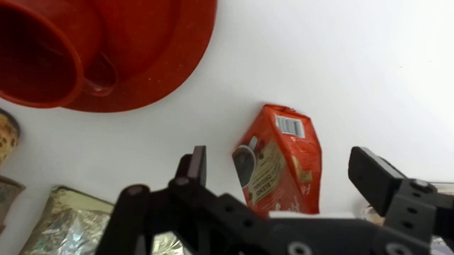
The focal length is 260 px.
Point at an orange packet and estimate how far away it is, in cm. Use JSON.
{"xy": [276, 155], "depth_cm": 27.6}
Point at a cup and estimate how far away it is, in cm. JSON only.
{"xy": [55, 66], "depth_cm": 24.8}
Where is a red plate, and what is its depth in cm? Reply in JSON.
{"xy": [160, 29], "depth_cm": 25.5}
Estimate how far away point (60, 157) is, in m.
0.371
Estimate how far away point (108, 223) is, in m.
0.089
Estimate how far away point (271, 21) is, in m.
0.260
